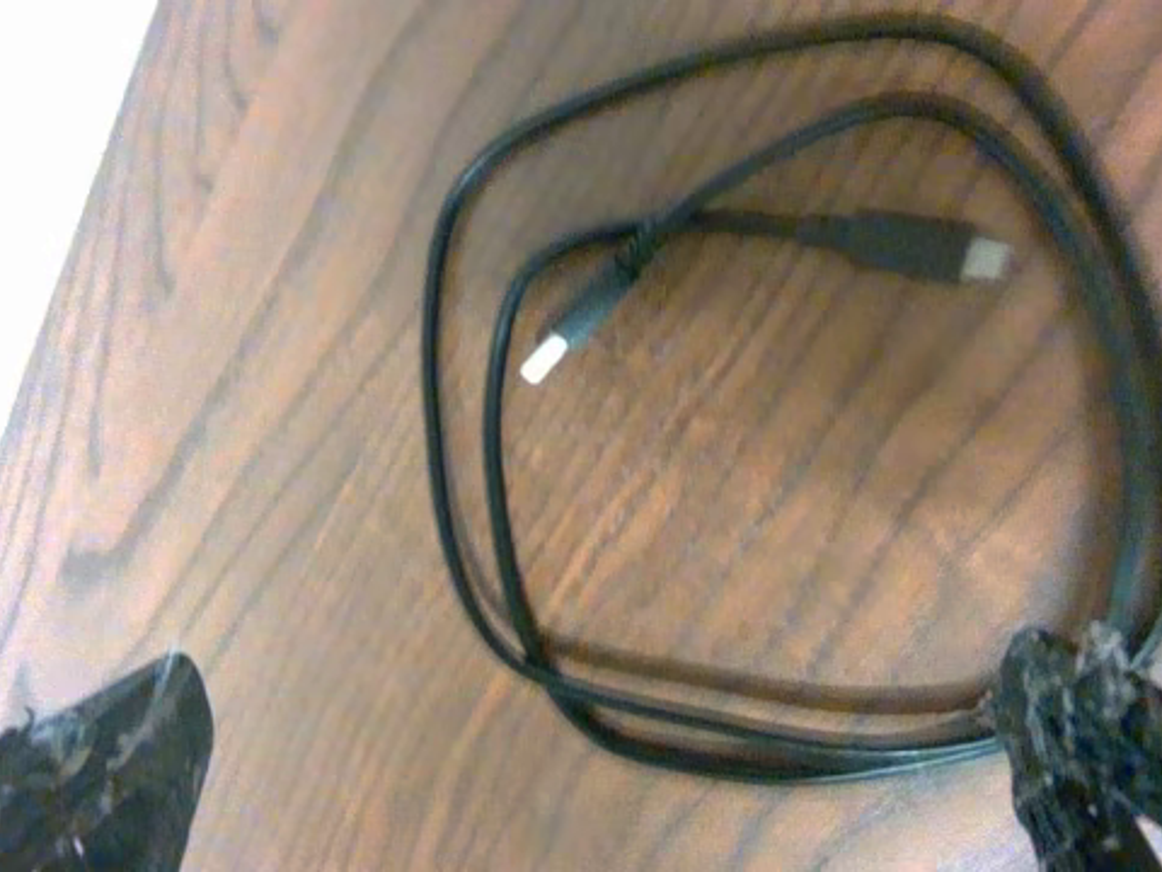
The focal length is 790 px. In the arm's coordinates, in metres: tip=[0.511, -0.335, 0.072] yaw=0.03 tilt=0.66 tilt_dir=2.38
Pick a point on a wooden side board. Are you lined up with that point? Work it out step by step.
Wooden side board: at (812, 461)
Going straight down, the gripper lands at: (756, 612)
Offset right in the picture ≈ 0.011 m
Offset up in the picture ≈ 0.031 m
Picture right, in the arm's axes = (cos(yaw), sin(yaw)) = (cos(0.03), sin(0.03)) = (1.000, 0.030)
Picture up, in the arm's axes = (-sin(yaw), cos(yaw)) = (-0.030, 1.000)
Move = offset right * picture right + offset up * picture up = 0.011 * (1.000, 0.030) + 0.031 * (-0.030, 1.000) = (0.010, 0.031) m
Target = tip + move = (0.511, -0.335) + (0.010, 0.031) = (0.521, -0.304) m
Distance to move = sqrt(0.010^2 + 0.031^2) = 0.033 m
Lined up (within 0.02 m)? 0.033 >= 0.02, so no
